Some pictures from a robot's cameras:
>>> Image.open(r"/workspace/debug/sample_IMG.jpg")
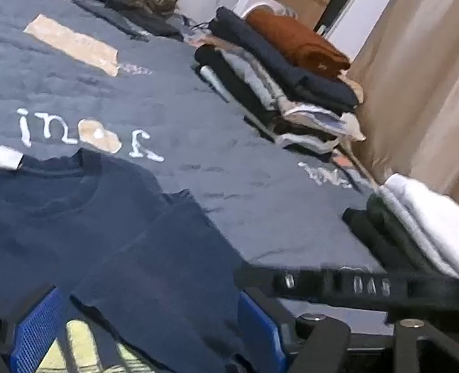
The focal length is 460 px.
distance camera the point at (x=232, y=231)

53 centimetres

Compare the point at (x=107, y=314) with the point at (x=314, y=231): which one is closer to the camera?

The point at (x=107, y=314)

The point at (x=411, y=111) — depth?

173 centimetres

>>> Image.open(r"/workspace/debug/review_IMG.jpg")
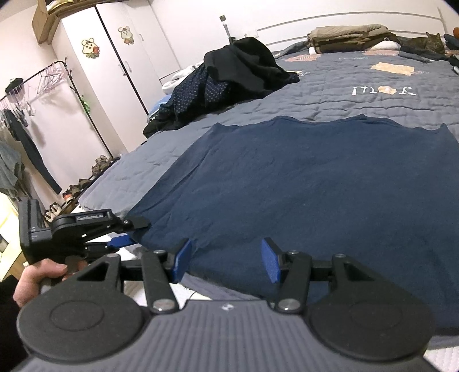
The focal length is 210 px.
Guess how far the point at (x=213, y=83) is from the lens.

66 centimetres

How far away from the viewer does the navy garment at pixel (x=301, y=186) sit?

25 centimetres

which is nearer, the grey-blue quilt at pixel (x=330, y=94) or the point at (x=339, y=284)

The point at (x=339, y=284)

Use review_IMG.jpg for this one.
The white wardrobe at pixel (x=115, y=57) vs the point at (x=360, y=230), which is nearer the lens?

The point at (x=360, y=230)

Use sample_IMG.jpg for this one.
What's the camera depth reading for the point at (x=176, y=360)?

30 centimetres

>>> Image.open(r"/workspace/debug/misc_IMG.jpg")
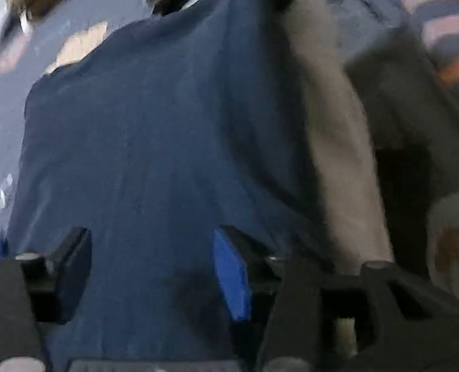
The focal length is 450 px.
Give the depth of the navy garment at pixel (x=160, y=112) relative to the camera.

24 centimetres

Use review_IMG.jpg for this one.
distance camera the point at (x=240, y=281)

21 centimetres

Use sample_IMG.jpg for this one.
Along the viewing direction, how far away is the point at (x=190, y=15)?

209 centimetres

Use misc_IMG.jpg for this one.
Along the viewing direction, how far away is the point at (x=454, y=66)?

29 centimetres

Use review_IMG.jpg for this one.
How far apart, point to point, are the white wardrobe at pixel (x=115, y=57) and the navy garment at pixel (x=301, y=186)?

226 centimetres

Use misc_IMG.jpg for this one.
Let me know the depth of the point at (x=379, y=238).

17 centimetres

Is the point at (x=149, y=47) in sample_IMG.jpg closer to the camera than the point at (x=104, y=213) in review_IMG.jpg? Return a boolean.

False

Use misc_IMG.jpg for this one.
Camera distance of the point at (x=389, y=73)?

34 centimetres

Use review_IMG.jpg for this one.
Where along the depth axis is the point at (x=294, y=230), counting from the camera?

21 centimetres

